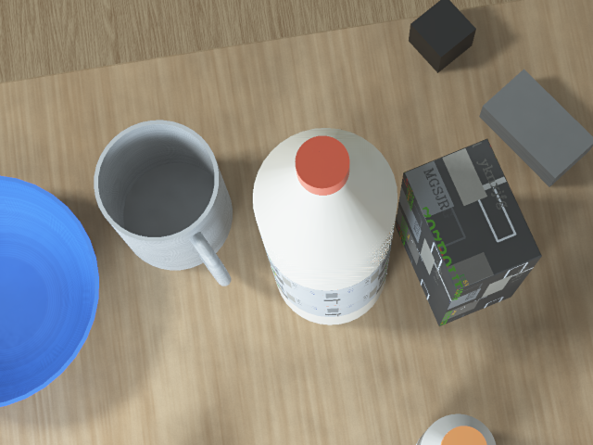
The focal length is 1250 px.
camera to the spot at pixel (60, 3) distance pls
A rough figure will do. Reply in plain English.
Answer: Somewhere near 1869 mm.
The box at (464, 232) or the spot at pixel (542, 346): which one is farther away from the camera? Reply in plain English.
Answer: It's the spot at pixel (542, 346).
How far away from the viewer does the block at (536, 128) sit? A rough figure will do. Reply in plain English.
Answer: It's roughly 975 mm from the lens.
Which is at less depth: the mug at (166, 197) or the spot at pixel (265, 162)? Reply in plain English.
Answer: The spot at pixel (265, 162) is closest.
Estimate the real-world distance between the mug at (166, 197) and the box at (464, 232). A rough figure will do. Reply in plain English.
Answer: Just about 280 mm.
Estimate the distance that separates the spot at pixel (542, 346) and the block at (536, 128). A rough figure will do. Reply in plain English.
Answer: It's about 169 mm.
